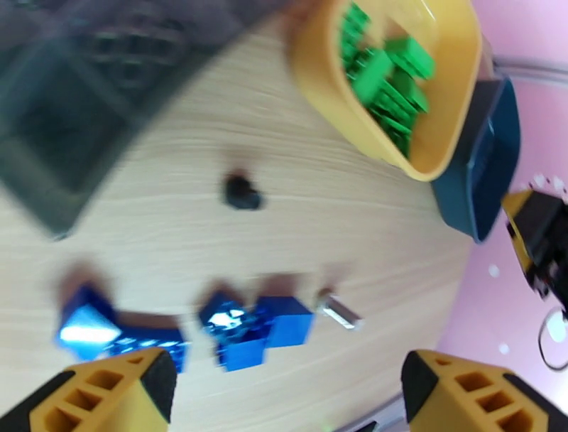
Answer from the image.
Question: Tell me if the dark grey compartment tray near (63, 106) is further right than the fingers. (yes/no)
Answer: No

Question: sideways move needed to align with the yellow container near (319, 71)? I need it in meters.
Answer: 0.018 m to the right

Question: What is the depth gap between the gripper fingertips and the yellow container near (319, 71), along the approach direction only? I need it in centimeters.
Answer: Roughly 12.9 cm

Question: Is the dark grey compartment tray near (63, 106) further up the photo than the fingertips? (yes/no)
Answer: Yes

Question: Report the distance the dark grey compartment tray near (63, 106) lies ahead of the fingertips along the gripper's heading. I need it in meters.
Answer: Roughly 0.044 m

